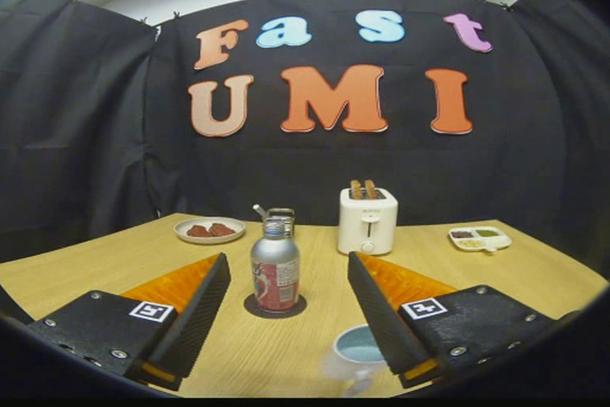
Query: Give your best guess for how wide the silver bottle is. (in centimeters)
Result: The silver bottle: about 6.8 cm.
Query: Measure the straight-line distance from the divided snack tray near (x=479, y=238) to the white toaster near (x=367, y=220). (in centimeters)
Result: 36.9 cm
